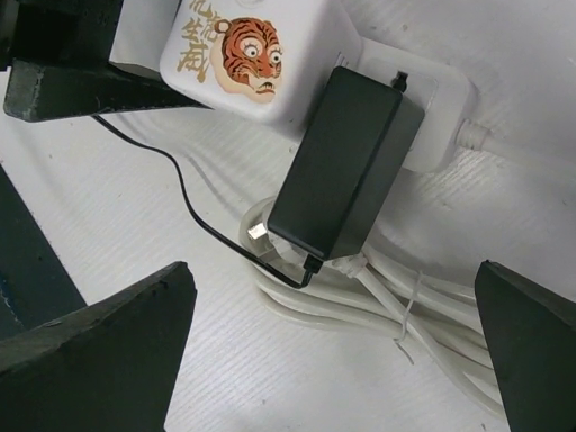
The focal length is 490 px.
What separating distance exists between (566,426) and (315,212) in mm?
113

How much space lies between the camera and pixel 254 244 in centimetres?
26.8

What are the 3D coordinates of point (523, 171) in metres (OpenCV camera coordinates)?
(0.114, -0.022, 0.223)

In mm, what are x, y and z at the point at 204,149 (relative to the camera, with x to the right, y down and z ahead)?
(-49, -40, 298)

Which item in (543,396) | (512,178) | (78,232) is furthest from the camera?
(78,232)

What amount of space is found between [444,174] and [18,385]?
20.8 centimetres

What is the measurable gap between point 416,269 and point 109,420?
182mm

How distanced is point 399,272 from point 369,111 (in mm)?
106

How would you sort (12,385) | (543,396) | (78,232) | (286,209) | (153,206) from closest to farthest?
(12,385) → (543,396) → (286,209) → (153,206) → (78,232)

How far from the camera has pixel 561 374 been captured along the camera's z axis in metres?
0.089

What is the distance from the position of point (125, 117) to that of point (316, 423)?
222mm

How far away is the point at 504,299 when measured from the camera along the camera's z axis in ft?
0.395

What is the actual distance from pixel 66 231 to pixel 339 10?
25.4 centimetres

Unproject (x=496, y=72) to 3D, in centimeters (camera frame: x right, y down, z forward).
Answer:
(10.1, -6.9, 22.4)

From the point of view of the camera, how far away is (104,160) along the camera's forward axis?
33.1cm

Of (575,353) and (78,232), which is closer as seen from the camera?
(575,353)

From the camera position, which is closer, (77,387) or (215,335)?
(77,387)

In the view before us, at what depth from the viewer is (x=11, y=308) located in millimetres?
381

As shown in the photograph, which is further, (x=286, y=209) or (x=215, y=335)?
(x=215, y=335)

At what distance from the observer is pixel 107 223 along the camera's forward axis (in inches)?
13.19

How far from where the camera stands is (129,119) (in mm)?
320

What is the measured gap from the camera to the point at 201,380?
0.313m

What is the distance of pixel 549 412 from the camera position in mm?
94
